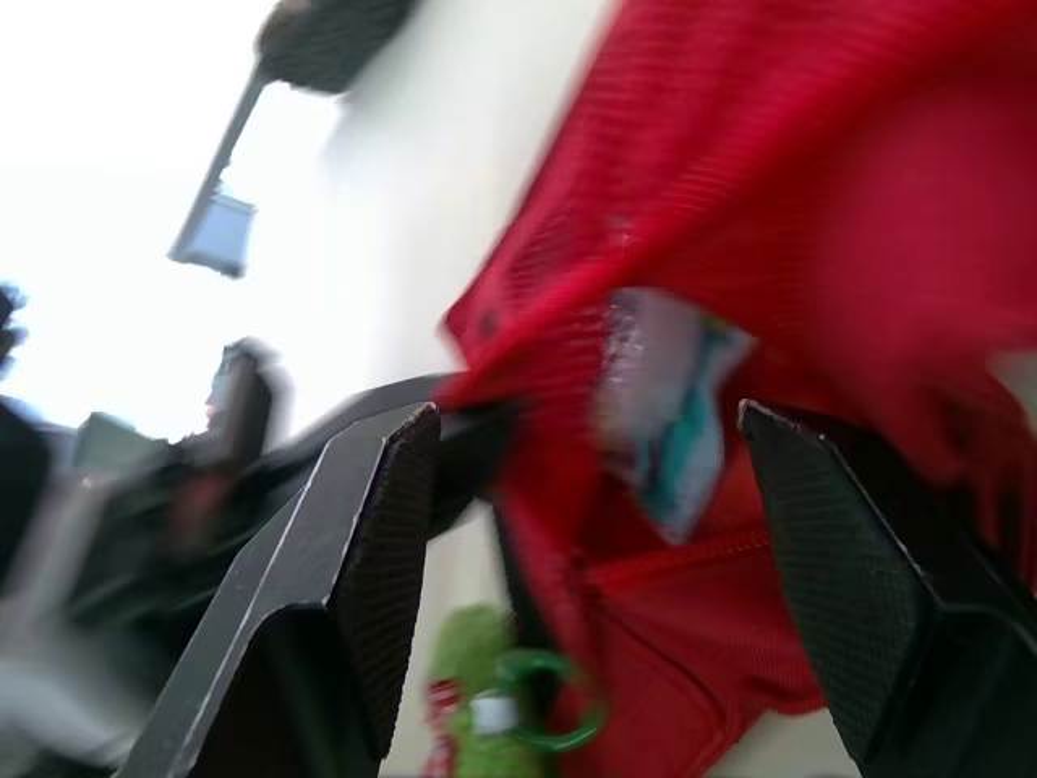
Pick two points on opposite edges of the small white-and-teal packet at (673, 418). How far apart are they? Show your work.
Real span ≈ 2.5 cm
Edges: (595, 399), (721, 431)
Apparent span = √((721 − 595)² + (431 − 399)²) = 130 px
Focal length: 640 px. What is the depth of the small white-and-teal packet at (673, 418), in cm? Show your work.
Depth = focal length × real span / apparent span = 640 × 2.5 / 130 = 12.3 cm
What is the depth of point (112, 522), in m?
0.128
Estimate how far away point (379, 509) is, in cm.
6.8
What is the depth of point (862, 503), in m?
0.066
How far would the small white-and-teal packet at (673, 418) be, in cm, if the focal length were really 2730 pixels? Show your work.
Depth = focal length × real span / apparent span = 2730 × 2.5 / 130 = 52.5 cm
